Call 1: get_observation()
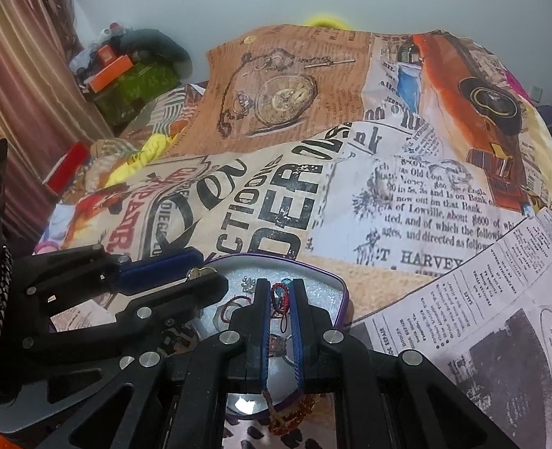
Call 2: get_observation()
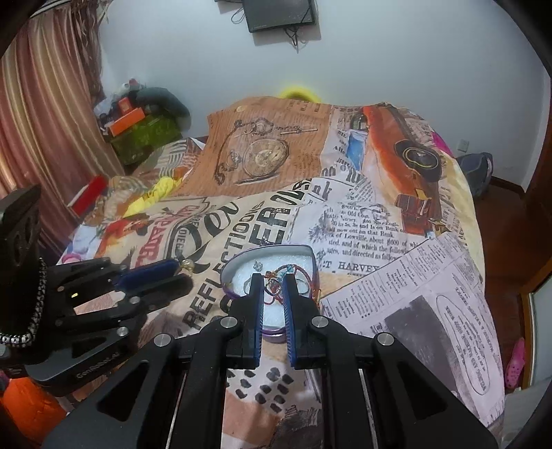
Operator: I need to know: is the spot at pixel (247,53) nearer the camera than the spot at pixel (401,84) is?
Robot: No.
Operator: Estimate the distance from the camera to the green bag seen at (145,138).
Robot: Approximately 1.262 m.
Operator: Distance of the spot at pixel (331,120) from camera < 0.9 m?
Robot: Yes.
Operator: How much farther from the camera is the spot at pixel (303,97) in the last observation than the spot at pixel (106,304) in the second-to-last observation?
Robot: 0.960 m.
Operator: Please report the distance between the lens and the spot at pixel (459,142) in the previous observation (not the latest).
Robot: Approximately 0.315 m.
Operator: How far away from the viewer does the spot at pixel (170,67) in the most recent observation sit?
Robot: Approximately 1.153 m.
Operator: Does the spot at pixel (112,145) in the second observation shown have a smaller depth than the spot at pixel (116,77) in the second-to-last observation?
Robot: No.
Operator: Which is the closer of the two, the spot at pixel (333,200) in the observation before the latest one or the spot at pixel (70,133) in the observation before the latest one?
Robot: The spot at pixel (333,200) in the observation before the latest one.
